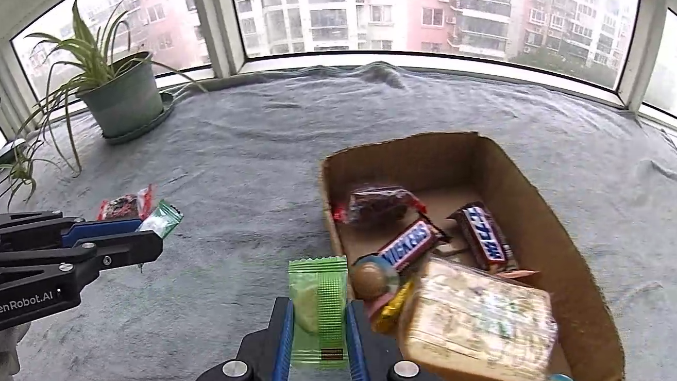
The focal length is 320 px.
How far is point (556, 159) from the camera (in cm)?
33.1
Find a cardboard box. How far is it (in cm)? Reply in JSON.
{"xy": [452, 170], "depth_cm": 29.6}
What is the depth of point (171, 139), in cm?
43.9
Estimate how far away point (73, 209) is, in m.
0.37
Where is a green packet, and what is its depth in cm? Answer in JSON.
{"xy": [315, 280], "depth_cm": 12.5}
